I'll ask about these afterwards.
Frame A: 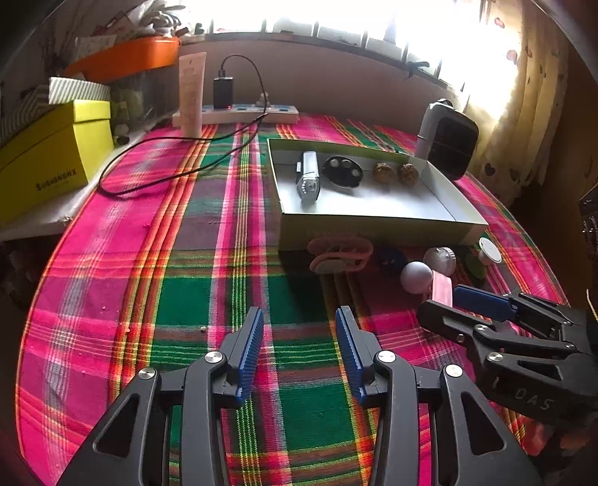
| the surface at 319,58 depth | 44 cm |
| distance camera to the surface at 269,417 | 10 cm |
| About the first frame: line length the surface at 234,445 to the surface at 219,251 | 13 cm |
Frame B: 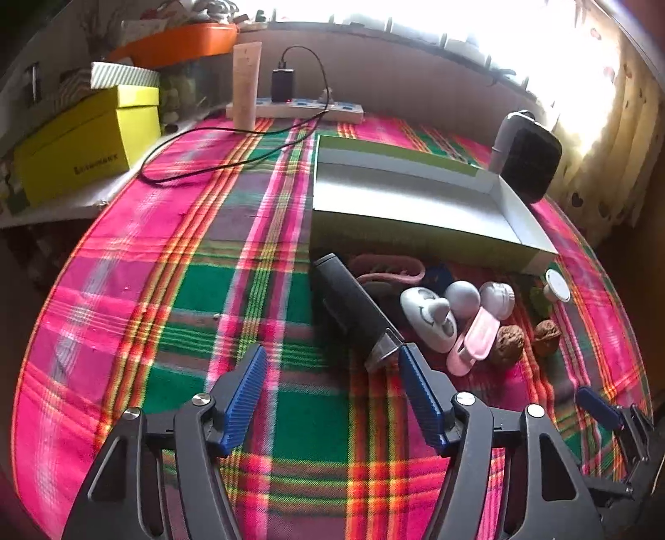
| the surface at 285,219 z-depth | 20 cm |
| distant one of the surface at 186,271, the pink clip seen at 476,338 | the surface at 186,271 |
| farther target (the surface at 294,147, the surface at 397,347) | the surface at 294,147 |
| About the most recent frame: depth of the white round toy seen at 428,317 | 13 cm |
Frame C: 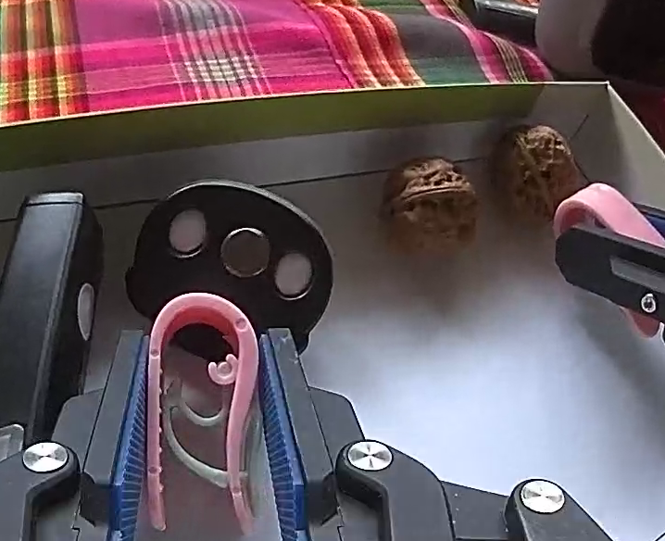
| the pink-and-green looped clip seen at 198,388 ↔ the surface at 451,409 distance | 7 cm |
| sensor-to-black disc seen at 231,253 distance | 12 cm |
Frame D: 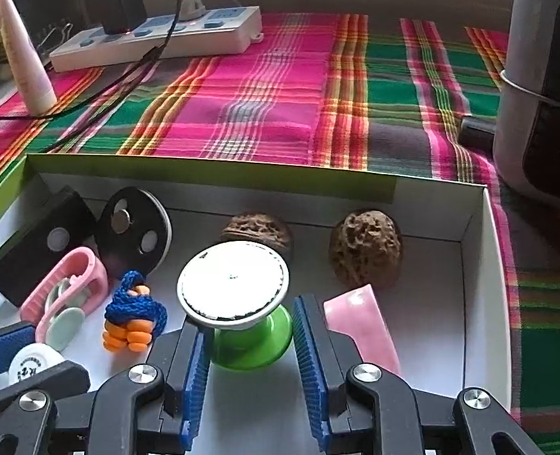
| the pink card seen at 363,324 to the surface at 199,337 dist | 5 cm |
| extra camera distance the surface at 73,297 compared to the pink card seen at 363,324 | 2 cm |
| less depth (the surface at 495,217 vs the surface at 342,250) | the surface at 342,250 |
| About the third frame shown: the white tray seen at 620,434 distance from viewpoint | 15 cm |
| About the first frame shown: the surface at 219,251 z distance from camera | 17 cm |
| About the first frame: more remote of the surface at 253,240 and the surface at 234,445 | the surface at 253,240 |
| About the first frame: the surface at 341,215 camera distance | 16 cm |
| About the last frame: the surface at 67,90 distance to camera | 32 cm |
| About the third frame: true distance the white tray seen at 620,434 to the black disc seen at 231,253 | 13 cm |
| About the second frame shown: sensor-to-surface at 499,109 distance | 46 cm |
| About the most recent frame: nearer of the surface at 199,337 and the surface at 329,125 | the surface at 199,337 |
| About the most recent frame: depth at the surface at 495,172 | 18 cm |
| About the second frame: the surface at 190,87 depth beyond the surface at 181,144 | 5 cm |
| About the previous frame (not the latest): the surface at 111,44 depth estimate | 18 cm |
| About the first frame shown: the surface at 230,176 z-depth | 24 cm |
